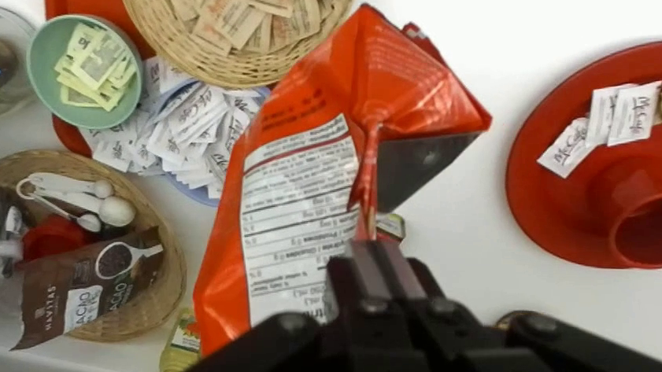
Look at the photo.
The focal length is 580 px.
Q1. Say the depth of pixel column 309, row 311. No need to be exact. Spell it out.
A1. Seven inches

Q2. Estimate the distance from the camera to pixel column 280, row 266. No need to be exact. Spell it out.
A2. Seven inches

Q3. Please report the distance between the lens and pixel column 178, row 33. No need to be exact. Spell it out.
A3. Twenty-two inches

